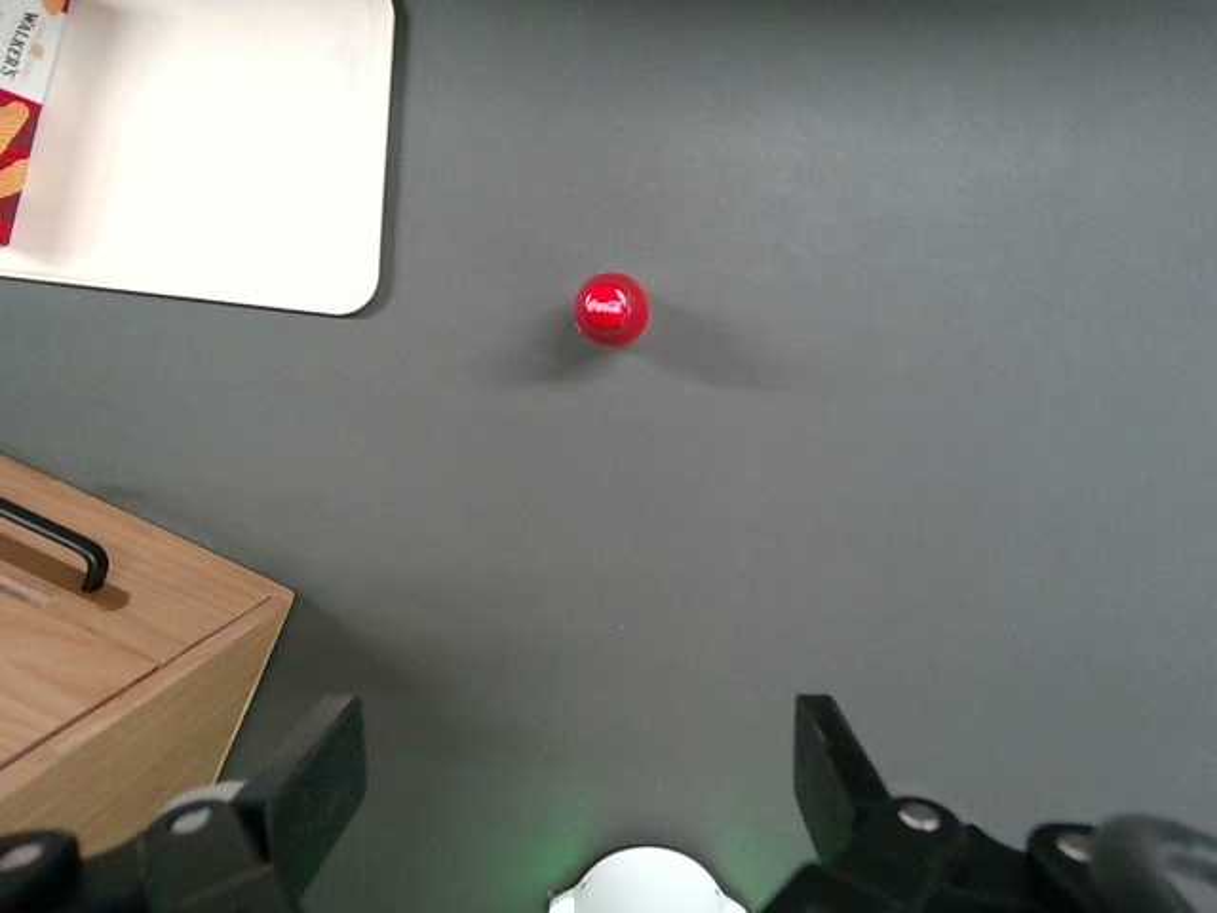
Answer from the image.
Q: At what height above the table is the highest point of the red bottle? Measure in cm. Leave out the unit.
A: 13.9
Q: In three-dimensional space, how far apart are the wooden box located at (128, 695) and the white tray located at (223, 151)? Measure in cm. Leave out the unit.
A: 41.7
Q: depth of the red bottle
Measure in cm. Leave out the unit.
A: 45.8
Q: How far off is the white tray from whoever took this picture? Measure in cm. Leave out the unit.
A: 58.4
